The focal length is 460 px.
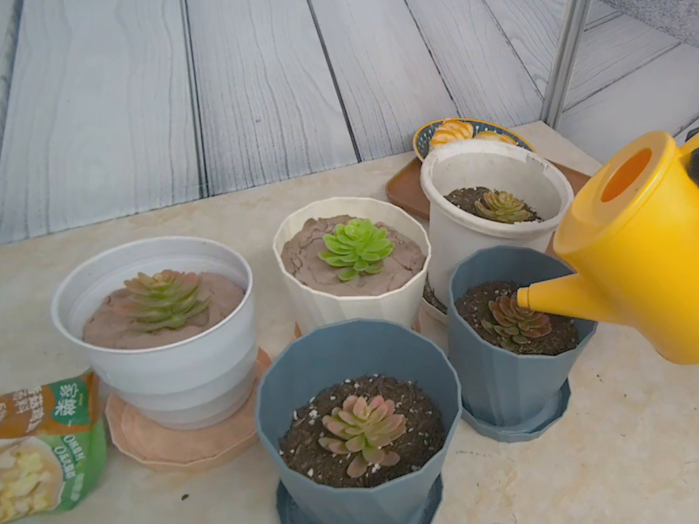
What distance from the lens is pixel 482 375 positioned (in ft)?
1.217

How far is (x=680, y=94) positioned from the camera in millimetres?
695

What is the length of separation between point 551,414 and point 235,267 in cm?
32.6

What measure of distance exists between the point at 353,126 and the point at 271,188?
0.163 metres

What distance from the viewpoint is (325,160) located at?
2.576 ft

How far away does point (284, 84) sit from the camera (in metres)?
0.702

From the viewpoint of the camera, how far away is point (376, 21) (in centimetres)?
71.5

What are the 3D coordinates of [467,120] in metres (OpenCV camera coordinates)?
(0.209, -0.228, 0.806)

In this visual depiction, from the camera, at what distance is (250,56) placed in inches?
26.38

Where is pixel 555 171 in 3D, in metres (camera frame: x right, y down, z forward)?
(0.234, -0.098, 0.497)

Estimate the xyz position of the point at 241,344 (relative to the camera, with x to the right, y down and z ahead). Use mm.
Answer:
(-82, 65, 404)

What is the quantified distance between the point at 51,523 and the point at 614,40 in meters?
0.973

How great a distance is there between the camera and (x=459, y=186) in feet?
1.840

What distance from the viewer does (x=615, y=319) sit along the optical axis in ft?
0.926

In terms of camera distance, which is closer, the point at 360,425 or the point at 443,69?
the point at 360,425

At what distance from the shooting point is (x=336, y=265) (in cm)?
42.2

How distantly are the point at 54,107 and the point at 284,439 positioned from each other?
0.451 meters

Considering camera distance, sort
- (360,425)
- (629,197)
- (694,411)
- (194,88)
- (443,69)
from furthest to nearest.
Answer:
1. (443,69)
2. (194,88)
3. (694,411)
4. (360,425)
5. (629,197)

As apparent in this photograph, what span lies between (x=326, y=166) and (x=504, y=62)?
373 millimetres

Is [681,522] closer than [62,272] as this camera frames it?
Yes

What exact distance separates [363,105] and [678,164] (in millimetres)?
580

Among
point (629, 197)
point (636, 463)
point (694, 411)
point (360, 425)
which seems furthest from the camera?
point (694, 411)

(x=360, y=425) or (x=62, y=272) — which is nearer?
(x=360, y=425)
